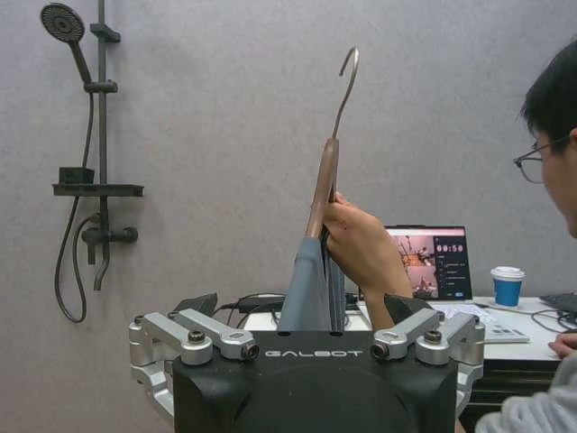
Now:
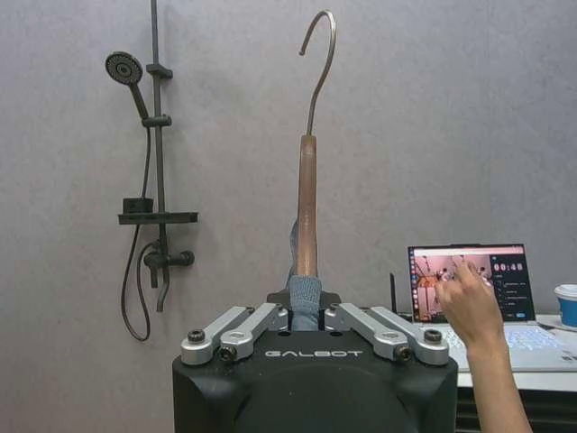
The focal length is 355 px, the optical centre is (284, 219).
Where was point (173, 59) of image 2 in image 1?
[121, 22]
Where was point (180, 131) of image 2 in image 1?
[127, 99]
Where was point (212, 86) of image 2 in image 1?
[163, 53]
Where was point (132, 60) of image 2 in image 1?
[73, 15]
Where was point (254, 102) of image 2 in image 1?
[208, 74]
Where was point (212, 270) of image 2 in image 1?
[156, 248]
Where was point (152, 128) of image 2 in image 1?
[96, 94]
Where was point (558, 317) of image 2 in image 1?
[493, 298]
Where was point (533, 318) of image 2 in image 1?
[470, 298]
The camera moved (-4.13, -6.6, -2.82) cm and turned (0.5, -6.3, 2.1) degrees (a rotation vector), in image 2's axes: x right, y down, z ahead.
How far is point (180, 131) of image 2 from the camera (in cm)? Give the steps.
Match in image 1: (127, 99)
Lens distortion: small
Corrected for the turn = (127, 99) rotated by (-0.5, 6.3, -2.1) degrees = (168, 112)
Shift in y = 112 − 131 = -19 px
Pixels from centre = 112 − 219 = -107 px
Depth = (focal length × move down − pixels from centre × move ahead) ÷ shift = (355 × (-6.6) − (-107) × (-2.82)) ÷ (-19) = (-2343 − 301.74) ÷ (-19) = -2644.74 ÷ (-19) = 139.2 cm
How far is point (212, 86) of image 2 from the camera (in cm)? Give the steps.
Match in image 1: (163, 53)
Lens distortion: small
Corrected for the turn = (163, 53) rotated by (-0.5, 6.3, -2.1) degrees = (200, 66)
Shift in y = 66 − 86 = -20 px
Pixels from centre = 66 − 219 = -153 px
Depth = (focal length × move down − pixels from centre × move ahead) ÷ shift = (355 × (-6.6) − (-153) × (-2.82)) ÷ (-20) = (-2343 − 431.46) ÷ (-20) = -2774.46 ÷ (-20) = 138.7 cm
